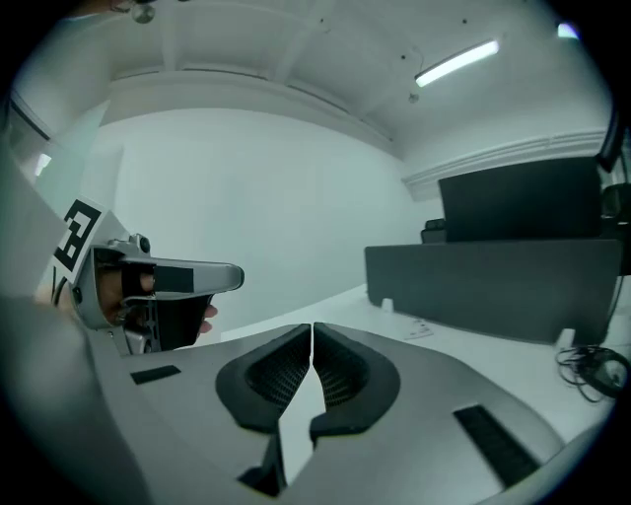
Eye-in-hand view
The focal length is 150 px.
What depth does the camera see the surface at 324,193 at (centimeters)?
That's 161.2 cm.
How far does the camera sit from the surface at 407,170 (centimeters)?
Its depth is about 271.3 cm.
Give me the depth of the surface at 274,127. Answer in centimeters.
About 132.8 cm.
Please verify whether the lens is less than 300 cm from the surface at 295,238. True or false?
true
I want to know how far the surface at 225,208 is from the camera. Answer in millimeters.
1105 mm from the camera.
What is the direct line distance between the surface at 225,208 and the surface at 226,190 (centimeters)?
approx 15.8 cm
